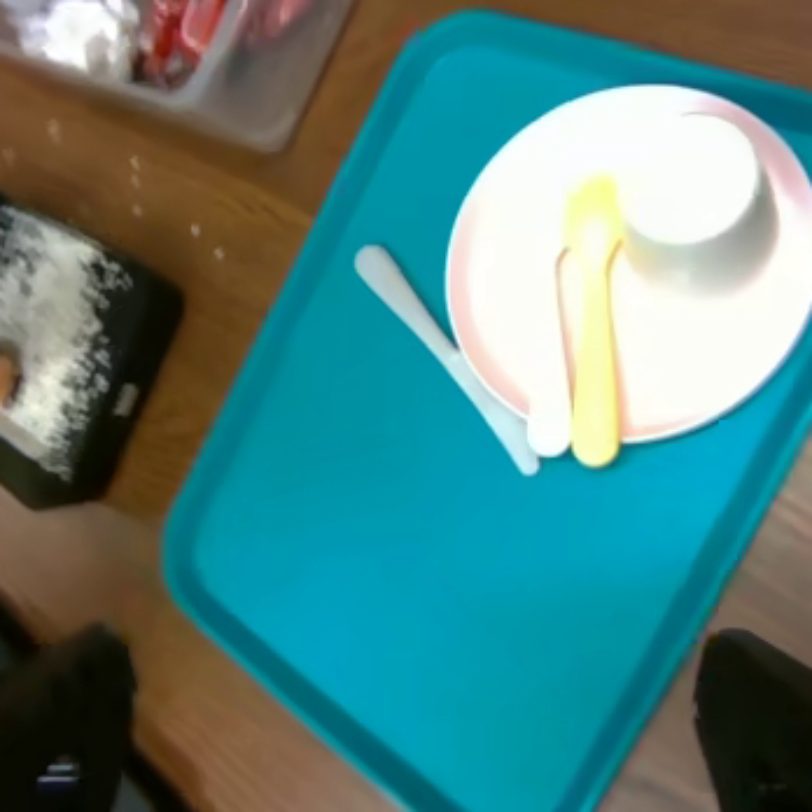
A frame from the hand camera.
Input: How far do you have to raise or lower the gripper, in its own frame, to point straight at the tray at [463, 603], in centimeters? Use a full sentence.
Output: The up/down move of the end effector in its own frame that lines it up with the tray at [463, 603] is 20.2 cm down.
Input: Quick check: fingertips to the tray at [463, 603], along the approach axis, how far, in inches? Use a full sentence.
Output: The approach depth from the fingertips to the tray at [463, 603] is about 9.9 in.
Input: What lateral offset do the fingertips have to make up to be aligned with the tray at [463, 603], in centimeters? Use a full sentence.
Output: Relative to the jaws, the side-to-side position of the tray at [463, 603] is 2.5 cm right.
